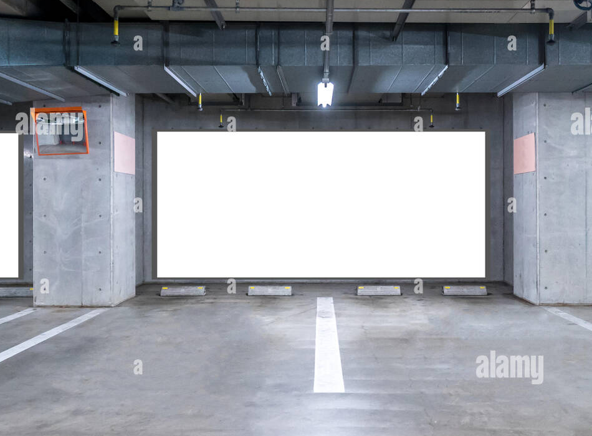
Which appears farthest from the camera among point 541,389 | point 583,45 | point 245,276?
point 245,276

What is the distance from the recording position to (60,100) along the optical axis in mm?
9579

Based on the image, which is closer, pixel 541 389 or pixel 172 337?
pixel 541 389

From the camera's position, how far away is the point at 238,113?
12.4 m

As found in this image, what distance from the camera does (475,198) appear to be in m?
11.7

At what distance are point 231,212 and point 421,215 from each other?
195 inches

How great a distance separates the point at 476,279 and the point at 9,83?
35.6ft

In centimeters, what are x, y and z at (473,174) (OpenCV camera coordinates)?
(464, -114, 1176)

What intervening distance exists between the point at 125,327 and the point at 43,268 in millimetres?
3008

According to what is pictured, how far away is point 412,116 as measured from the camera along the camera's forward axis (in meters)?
12.2

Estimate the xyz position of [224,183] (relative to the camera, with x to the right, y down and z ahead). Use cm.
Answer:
(-185, -89, 1221)

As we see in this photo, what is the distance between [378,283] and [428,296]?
1783 mm

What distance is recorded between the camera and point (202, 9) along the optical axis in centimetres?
623

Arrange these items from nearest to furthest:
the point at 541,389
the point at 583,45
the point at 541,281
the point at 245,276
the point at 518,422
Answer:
the point at 518,422 < the point at 541,389 < the point at 583,45 < the point at 541,281 < the point at 245,276

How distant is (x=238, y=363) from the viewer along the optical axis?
19.1 feet

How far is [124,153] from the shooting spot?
1003 centimetres

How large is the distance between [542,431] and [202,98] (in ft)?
35.7

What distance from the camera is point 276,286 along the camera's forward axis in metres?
10.9

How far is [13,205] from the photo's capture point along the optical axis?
1224cm

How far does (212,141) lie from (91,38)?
5.07 m

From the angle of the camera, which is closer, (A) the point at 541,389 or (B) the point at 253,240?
(A) the point at 541,389

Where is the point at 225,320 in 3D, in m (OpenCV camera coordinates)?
(-1.25, 1.83, 8.21)
